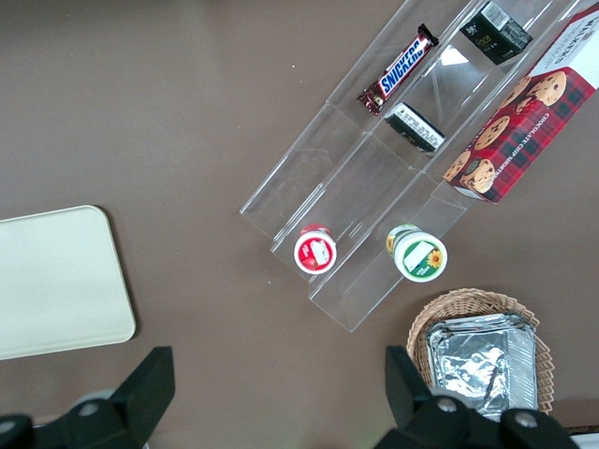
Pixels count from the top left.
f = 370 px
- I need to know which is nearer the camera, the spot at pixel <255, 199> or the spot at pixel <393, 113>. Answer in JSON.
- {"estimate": "spot at pixel <393, 113>"}
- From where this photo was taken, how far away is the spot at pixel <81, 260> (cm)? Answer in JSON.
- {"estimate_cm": 66.0}
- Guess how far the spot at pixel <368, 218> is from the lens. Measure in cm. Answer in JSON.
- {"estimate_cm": 62.0}
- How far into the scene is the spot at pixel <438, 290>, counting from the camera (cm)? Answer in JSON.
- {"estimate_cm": 64.3}
